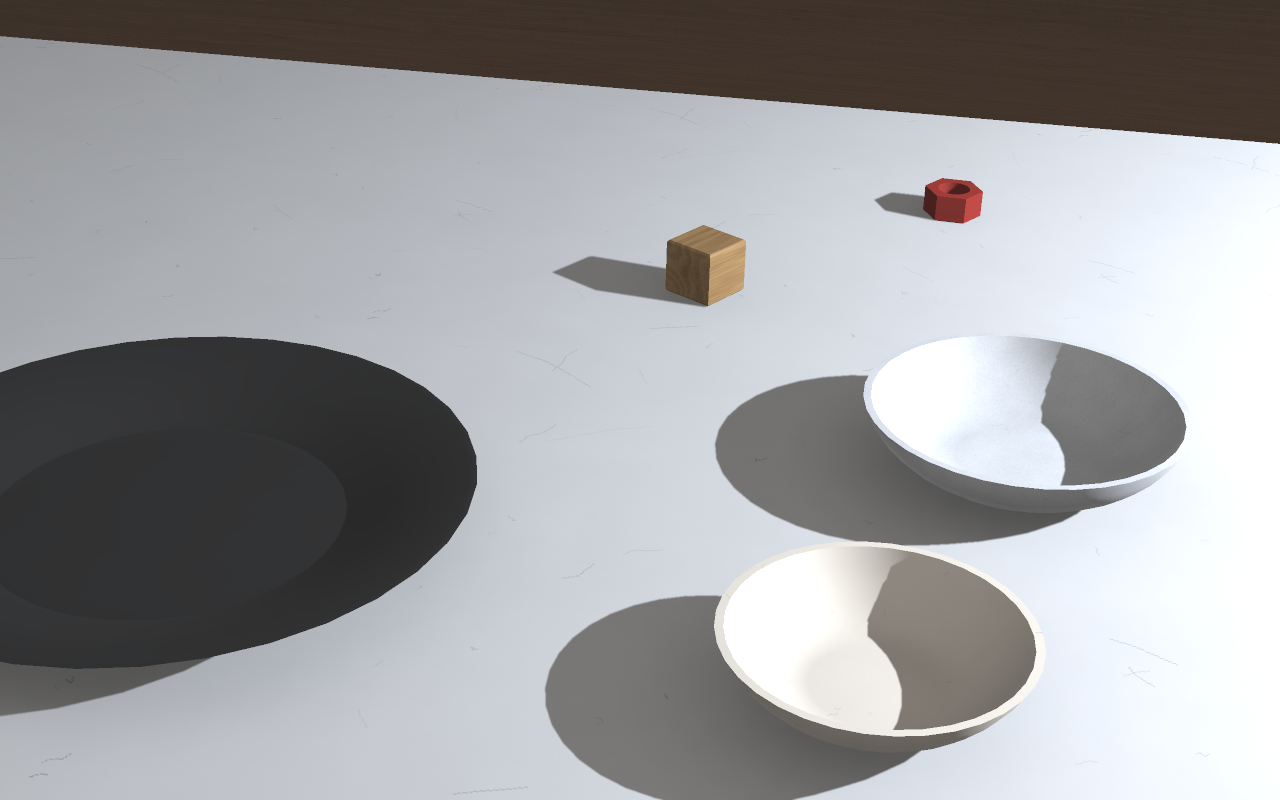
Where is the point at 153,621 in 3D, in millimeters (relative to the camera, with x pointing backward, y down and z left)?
(-618, 74, 163)

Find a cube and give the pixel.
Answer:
[705, 265]

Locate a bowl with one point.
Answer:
(879, 645)

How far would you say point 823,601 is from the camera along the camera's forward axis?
0.626 m

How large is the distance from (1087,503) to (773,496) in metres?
0.117

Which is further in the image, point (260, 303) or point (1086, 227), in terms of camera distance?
point (1086, 227)

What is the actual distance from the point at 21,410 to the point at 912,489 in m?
0.350

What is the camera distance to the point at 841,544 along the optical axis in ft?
2.070

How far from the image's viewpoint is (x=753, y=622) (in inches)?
23.94

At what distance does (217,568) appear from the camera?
64.8 cm

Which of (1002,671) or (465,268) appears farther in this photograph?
(465,268)

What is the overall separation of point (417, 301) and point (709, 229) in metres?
0.140

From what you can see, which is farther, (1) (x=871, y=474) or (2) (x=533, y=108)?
(2) (x=533, y=108)

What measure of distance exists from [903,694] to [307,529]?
0.739 feet

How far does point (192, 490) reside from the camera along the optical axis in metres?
0.694

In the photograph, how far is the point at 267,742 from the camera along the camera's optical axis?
57.2 cm

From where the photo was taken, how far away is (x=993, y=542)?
2.236 ft

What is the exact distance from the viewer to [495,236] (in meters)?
0.918

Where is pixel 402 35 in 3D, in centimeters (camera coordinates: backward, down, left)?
(-410.6, -81.1, 52.9)
